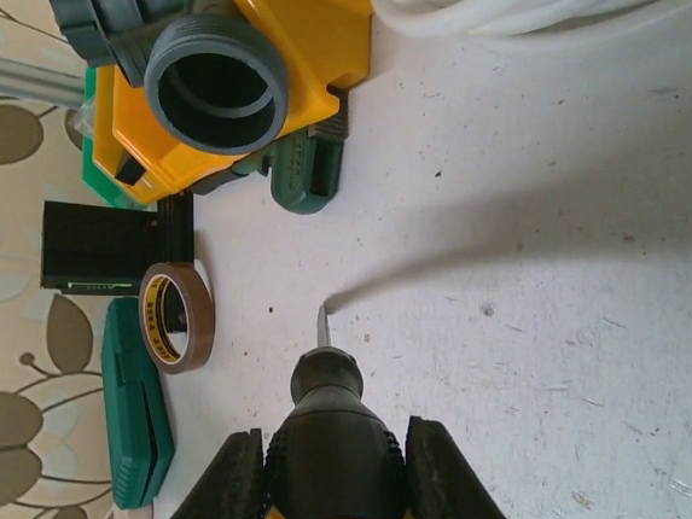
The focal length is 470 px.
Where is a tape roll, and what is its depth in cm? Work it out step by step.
Pixel: (181, 277)
Opposite edges: (177, 263), (177, 373)
Size in the image = 373 - 263 = 110 px
Physical size ≈ 9.6 cm
Depth = focal length * physical size / size in the image = 470 * 9.6 / 110 = 41.0 cm
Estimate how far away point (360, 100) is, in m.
0.23
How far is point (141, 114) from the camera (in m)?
0.37
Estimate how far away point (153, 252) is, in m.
0.50
